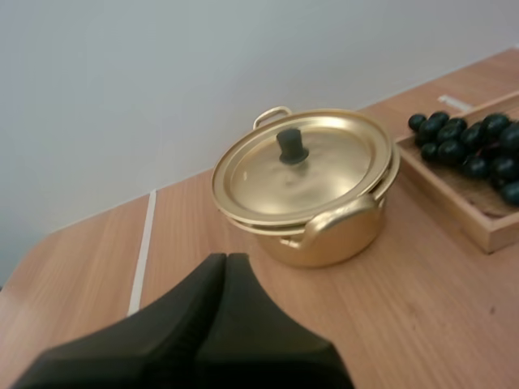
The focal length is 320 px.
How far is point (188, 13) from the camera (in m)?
0.382
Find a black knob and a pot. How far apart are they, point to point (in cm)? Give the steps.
Black knob: at (294, 153), depth ~ 28.3 cm
Pot: at (303, 182), depth ~ 26.5 cm
Gap across the image ~ 2.7 cm
Depth gap = 28.3 - 26.5 = 1.8 cm
Total distance = sqrt(gap across the image**2 + depth gap**2) = sqrt(2.7**2 + 1.8**2) = 3.2 cm
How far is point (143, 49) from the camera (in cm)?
39.4
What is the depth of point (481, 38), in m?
0.474
